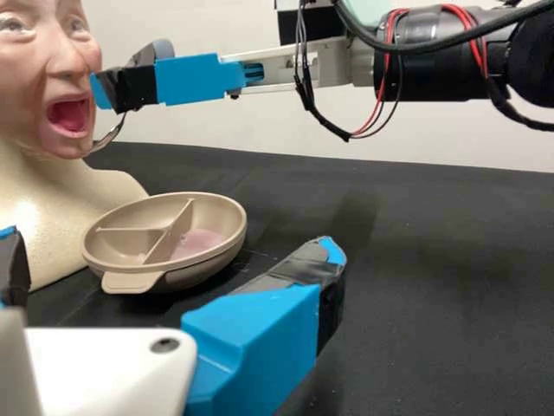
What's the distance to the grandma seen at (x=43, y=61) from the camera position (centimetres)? approximately 32.6 cm
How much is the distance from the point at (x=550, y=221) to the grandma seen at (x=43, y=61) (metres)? approximately 0.566 m
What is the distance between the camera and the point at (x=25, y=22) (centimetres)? approximately 31.7 cm
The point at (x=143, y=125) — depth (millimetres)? approximately 859 mm
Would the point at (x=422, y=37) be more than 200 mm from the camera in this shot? yes
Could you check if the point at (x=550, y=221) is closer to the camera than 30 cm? no
